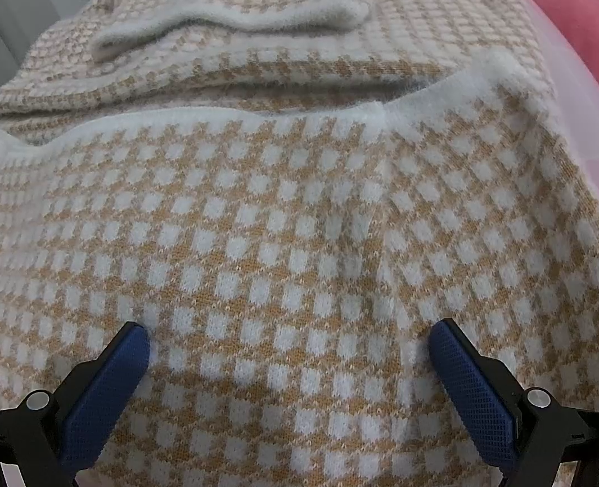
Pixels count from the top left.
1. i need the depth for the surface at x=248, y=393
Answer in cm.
Approximately 9.6 cm.
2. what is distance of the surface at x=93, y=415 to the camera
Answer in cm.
6.7 cm or so.
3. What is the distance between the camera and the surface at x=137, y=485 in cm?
Approximately 8.5 cm.
